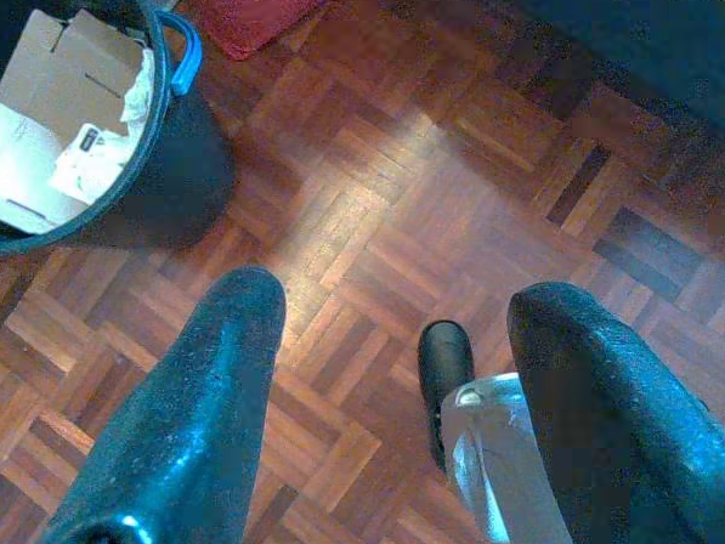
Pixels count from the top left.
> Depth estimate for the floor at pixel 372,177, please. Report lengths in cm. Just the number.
68.1
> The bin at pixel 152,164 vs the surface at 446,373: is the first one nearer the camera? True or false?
true
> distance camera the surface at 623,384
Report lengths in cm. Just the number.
6.6
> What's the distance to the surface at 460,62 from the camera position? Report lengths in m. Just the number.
0.682
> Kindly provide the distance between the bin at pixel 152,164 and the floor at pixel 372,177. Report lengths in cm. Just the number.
32.2
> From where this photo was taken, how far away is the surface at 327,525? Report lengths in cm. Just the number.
65.4
